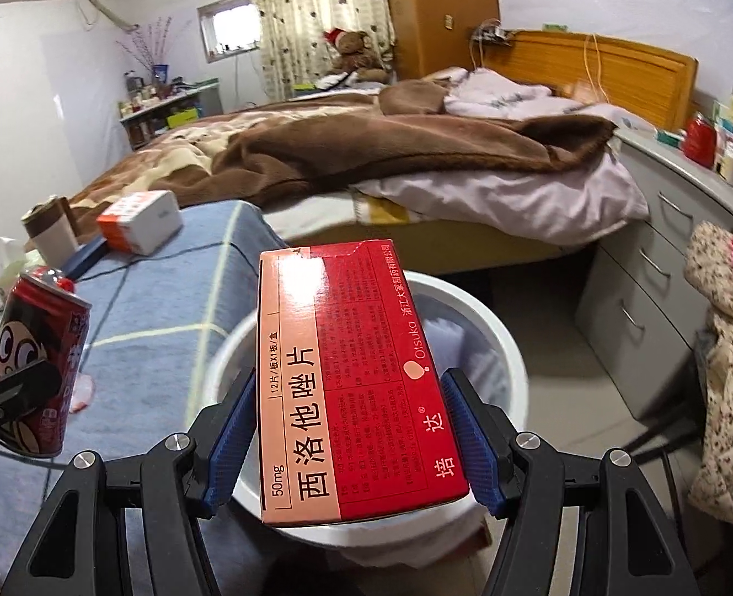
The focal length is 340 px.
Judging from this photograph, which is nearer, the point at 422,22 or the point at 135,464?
the point at 135,464

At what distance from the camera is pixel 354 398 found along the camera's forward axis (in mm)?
99

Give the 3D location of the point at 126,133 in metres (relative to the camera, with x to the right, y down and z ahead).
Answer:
(-1.800, -1.246, 1.875)

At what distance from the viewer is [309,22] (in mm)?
1898

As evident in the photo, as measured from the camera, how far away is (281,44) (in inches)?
77.60

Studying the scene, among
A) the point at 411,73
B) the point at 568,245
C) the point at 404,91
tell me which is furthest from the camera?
the point at 411,73

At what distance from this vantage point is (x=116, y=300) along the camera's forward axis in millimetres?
344

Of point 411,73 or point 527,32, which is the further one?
point 411,73

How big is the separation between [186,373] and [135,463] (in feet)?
0.700

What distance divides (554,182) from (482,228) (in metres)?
0.193

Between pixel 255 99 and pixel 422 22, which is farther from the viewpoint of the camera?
pixel 255 99

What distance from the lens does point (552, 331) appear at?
2.836 ft

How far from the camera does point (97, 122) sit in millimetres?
1519

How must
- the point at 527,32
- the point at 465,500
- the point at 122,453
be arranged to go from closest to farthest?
1. the point at 465,500
2. the point at 122,453
3. the point at 527,32

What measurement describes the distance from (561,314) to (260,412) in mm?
1016

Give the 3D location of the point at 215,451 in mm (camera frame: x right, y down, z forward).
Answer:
(-37, 38, 72)

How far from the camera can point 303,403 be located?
0.097 metres

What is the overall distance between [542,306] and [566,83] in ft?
3.035

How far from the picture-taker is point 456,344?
284mm

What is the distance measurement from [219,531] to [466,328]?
0.250 metres

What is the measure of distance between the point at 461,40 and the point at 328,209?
5.483 feet

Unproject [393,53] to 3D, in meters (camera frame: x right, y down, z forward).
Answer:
(0.233, -1.845, 2.089)

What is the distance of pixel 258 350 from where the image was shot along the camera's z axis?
0.360 feet
